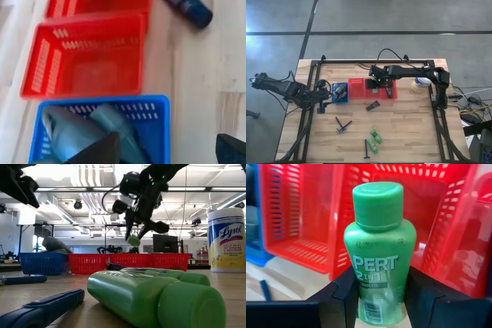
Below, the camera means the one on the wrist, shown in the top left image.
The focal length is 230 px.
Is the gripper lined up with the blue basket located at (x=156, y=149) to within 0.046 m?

no

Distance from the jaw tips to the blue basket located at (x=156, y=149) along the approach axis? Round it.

6 in

